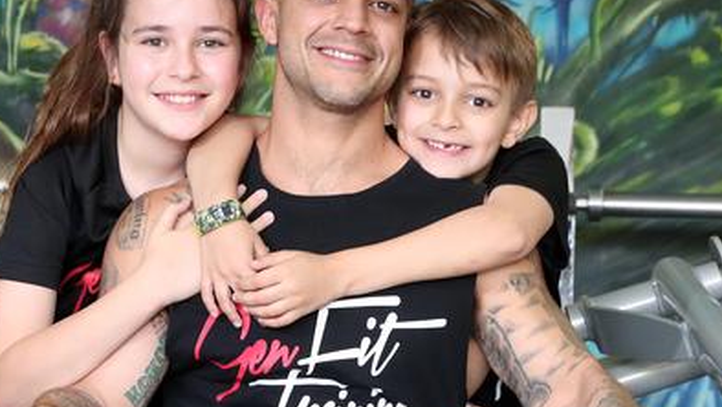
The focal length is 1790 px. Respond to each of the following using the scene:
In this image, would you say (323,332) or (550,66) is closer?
(323,332)

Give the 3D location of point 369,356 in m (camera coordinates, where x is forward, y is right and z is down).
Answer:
(2.46, 0.01, 0.21)

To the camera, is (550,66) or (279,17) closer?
(279,17)

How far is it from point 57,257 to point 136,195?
19cm

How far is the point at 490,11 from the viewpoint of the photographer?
2751 millimetres

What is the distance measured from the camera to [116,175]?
2.73 meters

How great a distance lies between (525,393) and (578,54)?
62.7 inches

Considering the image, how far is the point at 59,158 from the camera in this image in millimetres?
2723

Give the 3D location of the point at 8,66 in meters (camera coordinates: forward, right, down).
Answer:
(3.97, -0.79, -0.30)

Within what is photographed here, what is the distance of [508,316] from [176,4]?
0.67m

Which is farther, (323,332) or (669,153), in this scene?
(669,153)

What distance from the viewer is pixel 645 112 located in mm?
4012

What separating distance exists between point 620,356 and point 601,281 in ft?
3.43

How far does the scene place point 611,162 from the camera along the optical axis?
4.01m

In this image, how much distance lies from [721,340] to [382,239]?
528 millimetres

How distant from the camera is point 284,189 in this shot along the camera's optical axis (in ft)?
8.47

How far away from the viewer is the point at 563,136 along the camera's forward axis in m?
3.26

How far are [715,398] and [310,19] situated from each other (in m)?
1.91

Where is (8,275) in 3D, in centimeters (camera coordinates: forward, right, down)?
(255, -50, 10)

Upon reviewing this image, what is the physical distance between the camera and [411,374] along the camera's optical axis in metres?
2.47

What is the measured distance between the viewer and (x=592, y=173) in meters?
4.01
